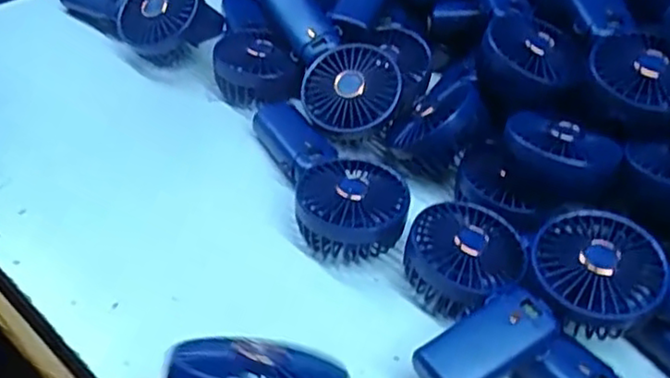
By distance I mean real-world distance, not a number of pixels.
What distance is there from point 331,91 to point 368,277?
0.584ft

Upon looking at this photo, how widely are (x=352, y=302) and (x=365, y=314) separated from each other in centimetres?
1.4

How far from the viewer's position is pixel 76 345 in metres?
0.443

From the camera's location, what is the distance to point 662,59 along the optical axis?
0.510 meters

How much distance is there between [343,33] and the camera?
63.6 centimetres

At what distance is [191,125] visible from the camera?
636mm

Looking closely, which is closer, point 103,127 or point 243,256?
point 243,256

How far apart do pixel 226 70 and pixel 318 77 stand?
8.8 centimetres

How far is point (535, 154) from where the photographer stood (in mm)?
498

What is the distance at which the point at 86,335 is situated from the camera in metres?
0.450

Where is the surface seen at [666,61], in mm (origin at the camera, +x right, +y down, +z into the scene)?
(252, -97, 510)

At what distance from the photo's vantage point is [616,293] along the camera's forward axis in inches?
17.53

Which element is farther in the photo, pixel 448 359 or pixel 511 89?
pixel 511 89

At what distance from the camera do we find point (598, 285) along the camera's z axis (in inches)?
17.80

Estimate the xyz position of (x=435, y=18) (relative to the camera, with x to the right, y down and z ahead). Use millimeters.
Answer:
(103, -175, 685)

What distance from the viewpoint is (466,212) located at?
51.6 cm

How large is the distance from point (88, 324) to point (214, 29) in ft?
1.243

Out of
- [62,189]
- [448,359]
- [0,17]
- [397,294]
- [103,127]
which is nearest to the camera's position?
[448,359]

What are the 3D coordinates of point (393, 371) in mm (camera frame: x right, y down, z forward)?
(40, 125, 461)

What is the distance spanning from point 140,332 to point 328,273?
142 millimetres

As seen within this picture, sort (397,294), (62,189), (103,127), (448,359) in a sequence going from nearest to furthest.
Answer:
(448,359)
(397,294)
(62,189)
(103,127)

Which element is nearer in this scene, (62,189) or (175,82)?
(62,189)

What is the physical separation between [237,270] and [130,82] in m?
0.255
